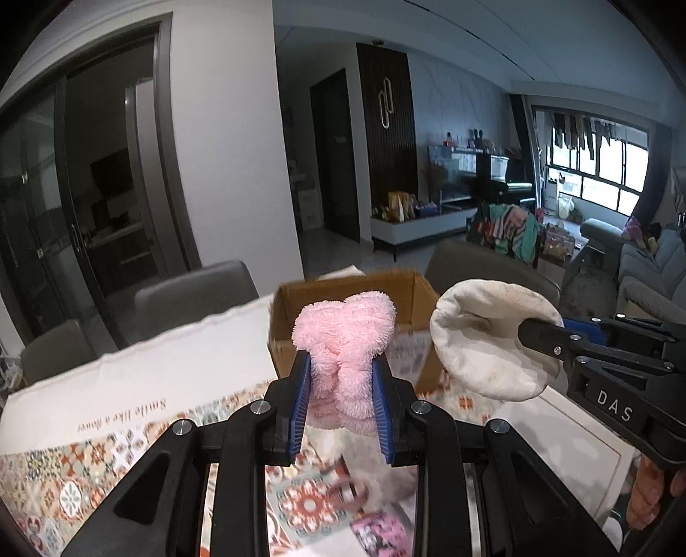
Which is the more faraway one, pixel [128, 337] or the pink sock at [343, 342]? -> pixel [128, 337]
Which is the more faraway one, pixel [507, 382] or pixel [248, 244]? -> pixel [248, 244]
Which is the more faraway one, pixel [342, 139] or pixel [253, 426]? -> pixel [342, 139]
Which is the more faraway one, pixel [242, 246] or pixel [305, 181]? -> pixel [305, 181]
Could you work out the distance between the pink sock at [343, 342] and pixel [242, 246], in feet? -> 4.6 feet
